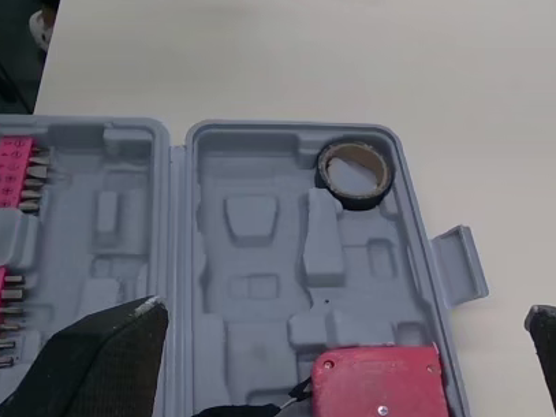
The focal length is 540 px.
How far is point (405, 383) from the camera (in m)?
0.229
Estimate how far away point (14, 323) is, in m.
0.227
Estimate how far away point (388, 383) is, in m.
0.228
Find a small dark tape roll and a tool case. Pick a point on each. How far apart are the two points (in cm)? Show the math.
Small dark tape roll: pixel (366, 156), depth ~ 30.3 cm
Tool case: pixel (272, 276), depth ~ 26.2 cm
Difference in the image plane ~ 8.5 cm
Depth difference = 30.3 - 26.2 = 4.1 cm
Distance = sqrt(difference in the image plane**2 + depth difference**2) = sqrt(8.5**2 + 4.1**2) = 9.4 cm
